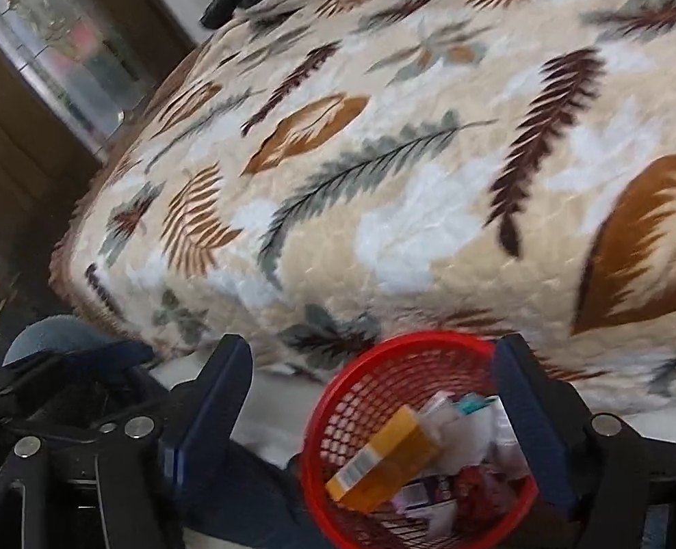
How much distance separates the camera from the surface at (488,287)?
A. 12.8 centimetres
B. 27.8 centimetres
C. 5.9 centimetres
D. 60.1 centimetres
B.
What's the straight distance from the surface at (421,119) over to the surface at (542,216)?
A. 15.9 centimetres
B. 26.5 centimetres
A.
Give me the range from the camera to the surface at (646,302).
A. 47.2 centimetres
B. 22.5 centimetres
B.
Determine whether the surface at (542,216) is located at a distance greater than 10 centimetres from the camera.
A. No
B. Yes
B.
Which is more close to camera, the surface at (225,275) or the surface at (421,119)?
A. the surface at (225,275)
B. the surface at (421,119)
B.
camera to the surface at (475,78) distance pls
A. 35.9 centimetres
B. 68.0 centimetres
A.
please estimate depth for the surface at (573,48)
A. 4.6 centimetres
B. 32.1 centimetres
C. 8.8 centimetres
D. 16.8 centimetres
B.
